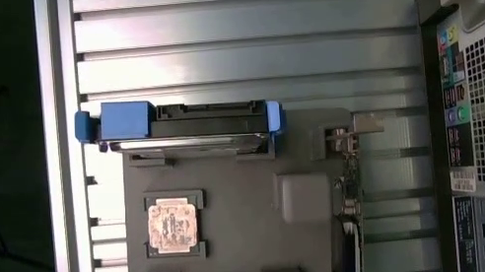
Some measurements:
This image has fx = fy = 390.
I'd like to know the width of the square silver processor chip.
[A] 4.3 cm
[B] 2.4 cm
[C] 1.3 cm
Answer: A
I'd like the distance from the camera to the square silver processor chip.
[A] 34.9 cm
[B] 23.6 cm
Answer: A
